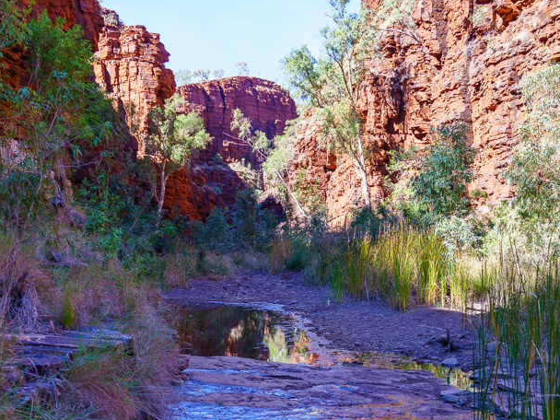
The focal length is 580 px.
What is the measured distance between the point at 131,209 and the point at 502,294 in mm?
15430

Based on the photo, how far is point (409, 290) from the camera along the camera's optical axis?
10.6 meters

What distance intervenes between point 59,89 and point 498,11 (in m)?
18.1

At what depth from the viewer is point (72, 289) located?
5.19 meters

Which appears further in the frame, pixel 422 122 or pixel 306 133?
pixel 306 133

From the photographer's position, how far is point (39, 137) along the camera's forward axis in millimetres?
8073

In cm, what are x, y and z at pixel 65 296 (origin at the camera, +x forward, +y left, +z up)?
(496, 187, -76)

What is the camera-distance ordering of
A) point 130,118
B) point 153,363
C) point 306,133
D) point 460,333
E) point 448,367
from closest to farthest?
point 153,363
point 448,367
point 460,333
point 130,118
point 306,133

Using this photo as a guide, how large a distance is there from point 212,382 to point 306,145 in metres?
30.1

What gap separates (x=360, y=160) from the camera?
28.7 meters

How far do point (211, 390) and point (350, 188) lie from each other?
86.0 ft

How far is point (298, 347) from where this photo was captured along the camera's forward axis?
838cm

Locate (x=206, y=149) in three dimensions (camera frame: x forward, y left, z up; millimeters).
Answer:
(51020, 6423, 5089)

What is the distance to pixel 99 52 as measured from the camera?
44.0 m

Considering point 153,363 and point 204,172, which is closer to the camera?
point 153,363

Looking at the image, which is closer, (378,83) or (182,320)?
(182,320)

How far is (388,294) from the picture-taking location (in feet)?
36.7

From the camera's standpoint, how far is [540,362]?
2697 millimetres

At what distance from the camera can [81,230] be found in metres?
8.71

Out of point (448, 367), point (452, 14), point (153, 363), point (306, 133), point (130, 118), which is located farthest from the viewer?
point (306, 133)

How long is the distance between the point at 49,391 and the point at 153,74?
4171 centimetres

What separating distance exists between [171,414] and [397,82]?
2537 cm

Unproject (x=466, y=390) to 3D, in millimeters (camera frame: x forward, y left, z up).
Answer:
(5358, -1763, -1712)
